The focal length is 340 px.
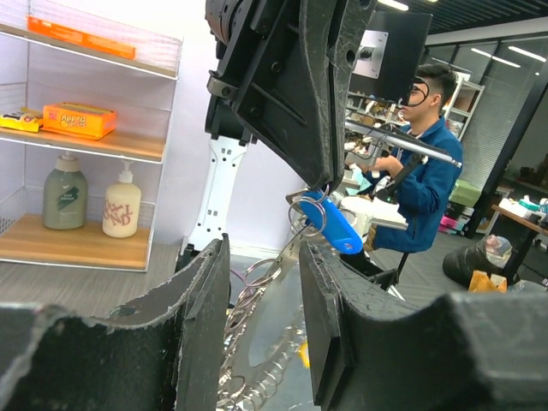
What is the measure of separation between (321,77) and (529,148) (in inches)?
202.02

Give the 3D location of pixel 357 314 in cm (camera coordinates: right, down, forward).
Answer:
(1.6, 2.1, 6.6)

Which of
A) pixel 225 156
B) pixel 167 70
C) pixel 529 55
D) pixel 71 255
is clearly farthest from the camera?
pixel 529 55

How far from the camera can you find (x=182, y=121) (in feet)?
2.622

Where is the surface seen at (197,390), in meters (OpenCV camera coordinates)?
(-0.017, 0.040, 0.072)

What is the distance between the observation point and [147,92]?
0.767 metres

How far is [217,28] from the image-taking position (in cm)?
26.3

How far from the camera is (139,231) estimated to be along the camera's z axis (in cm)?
84.5

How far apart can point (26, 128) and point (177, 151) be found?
30.7cm

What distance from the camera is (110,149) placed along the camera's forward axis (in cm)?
62.0

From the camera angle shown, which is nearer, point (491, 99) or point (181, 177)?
point (181, 177)

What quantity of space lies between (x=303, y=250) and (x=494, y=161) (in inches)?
196.71

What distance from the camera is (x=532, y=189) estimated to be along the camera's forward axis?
4.295m

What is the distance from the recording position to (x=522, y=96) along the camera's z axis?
4.058m

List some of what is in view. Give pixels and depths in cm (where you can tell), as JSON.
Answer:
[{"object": "keyring", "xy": [257, 277]}, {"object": "blue key", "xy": [334, 224], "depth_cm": 17.3}]

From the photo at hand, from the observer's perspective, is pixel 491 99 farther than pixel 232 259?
Yes

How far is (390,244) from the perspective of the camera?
5.367ft

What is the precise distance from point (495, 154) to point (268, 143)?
16.258 feet
